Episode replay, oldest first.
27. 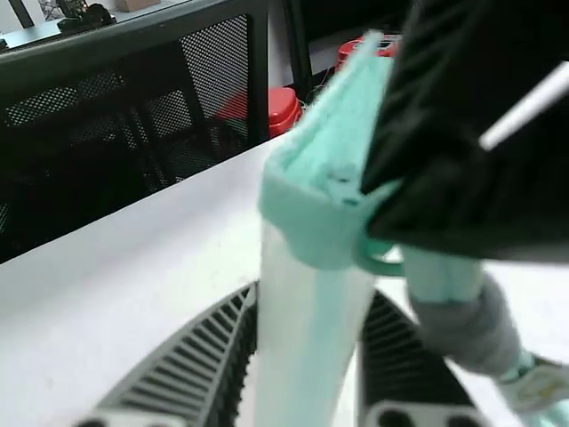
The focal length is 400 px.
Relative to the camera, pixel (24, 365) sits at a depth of 33.3 cm.
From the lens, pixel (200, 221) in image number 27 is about 42.1 cm away.
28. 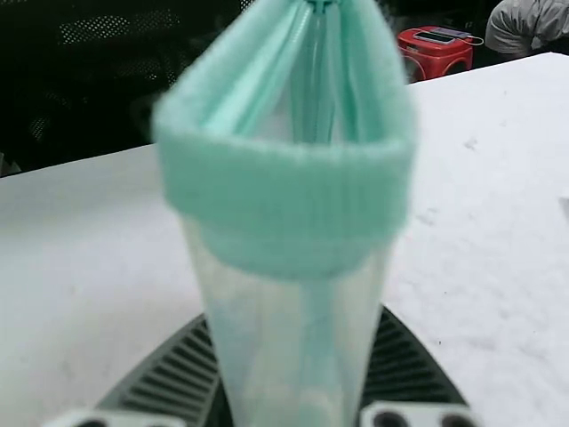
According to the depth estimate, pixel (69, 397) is 24.4 cm from the camera.
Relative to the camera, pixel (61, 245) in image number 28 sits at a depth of 34.7 cm.
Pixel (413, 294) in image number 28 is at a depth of 27.5 cm.
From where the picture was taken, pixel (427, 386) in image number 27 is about 8.3 cm away.
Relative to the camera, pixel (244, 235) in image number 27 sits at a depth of 38.8 cm.
